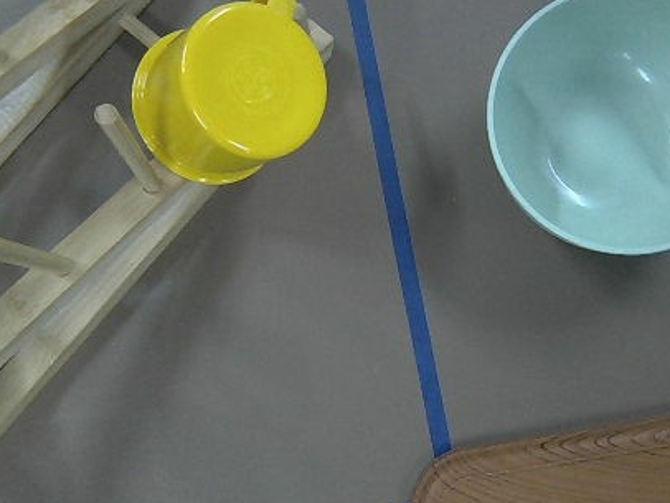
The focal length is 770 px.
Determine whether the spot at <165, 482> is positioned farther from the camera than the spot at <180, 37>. yep
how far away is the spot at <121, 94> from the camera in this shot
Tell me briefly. 17.7 inches.
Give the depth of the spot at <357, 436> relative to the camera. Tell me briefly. 16.0 inches or so.
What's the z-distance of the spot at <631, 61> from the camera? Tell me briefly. 16.0 inches.
